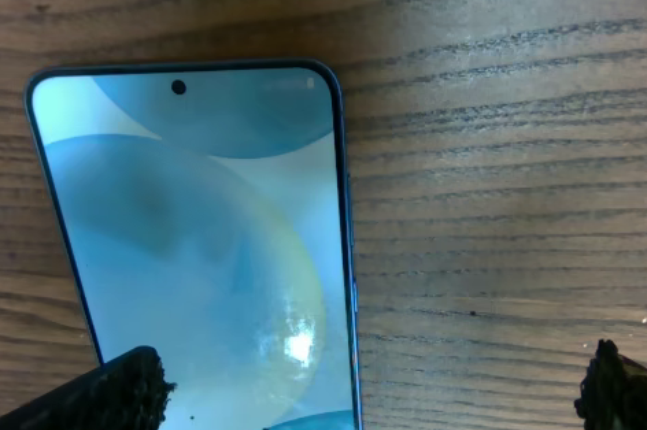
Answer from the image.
| sideways and up-down fingertip shift to the phone @ [193, 159] | 4.5 centimetres left / 3.7 centimetres up |
| jaw tips to the phone @ [193, 159] forward along the gripper's axis | 3.3 centimetres |
